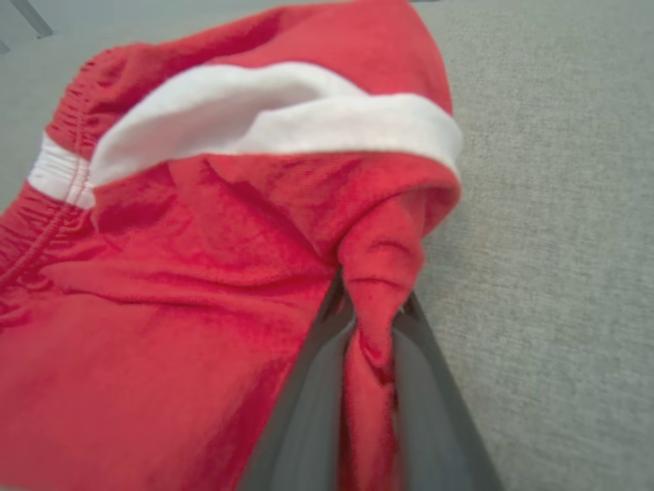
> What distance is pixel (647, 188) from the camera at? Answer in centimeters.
Its depth is about 10.9 cm.
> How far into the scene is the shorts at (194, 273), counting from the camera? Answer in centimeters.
Around 12.5 cm.
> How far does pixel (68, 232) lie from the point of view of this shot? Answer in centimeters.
About 14.4 cm from the camera.
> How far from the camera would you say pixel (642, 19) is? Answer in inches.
About 6.6 in from the camera.
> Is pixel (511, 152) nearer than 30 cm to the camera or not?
Yes.
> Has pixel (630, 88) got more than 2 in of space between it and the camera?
Yes.
